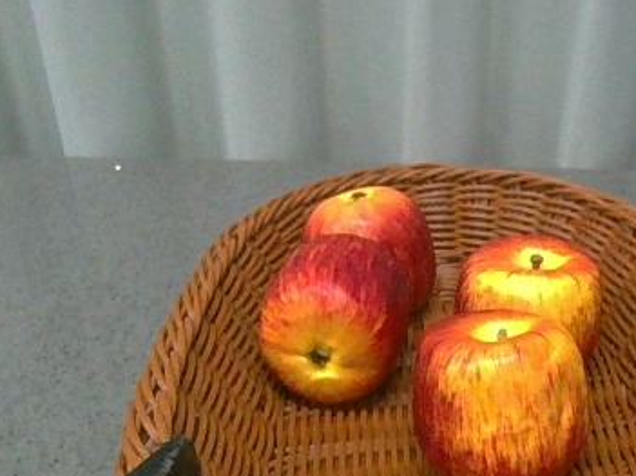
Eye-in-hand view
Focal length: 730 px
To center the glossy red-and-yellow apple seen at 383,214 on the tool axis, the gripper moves 3.0 centimeters to the left and 7.7 centimeters down.
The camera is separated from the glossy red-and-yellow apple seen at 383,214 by 36.4 centimeters.
